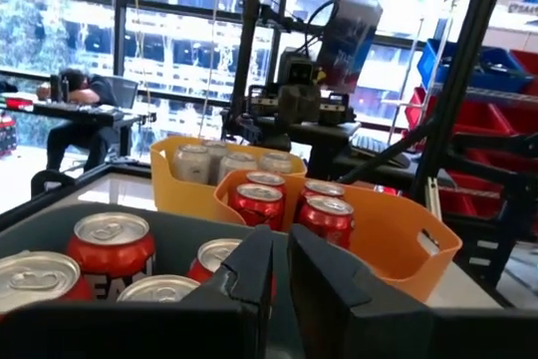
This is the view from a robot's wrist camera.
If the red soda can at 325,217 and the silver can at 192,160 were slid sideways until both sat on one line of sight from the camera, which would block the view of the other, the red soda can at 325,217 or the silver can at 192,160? the red soda can
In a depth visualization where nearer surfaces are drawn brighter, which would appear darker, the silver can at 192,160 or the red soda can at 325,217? the silver can
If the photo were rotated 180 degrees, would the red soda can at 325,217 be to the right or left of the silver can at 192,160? left
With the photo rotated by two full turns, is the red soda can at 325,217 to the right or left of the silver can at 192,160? right
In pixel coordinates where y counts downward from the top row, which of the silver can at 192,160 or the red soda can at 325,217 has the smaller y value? the silver can
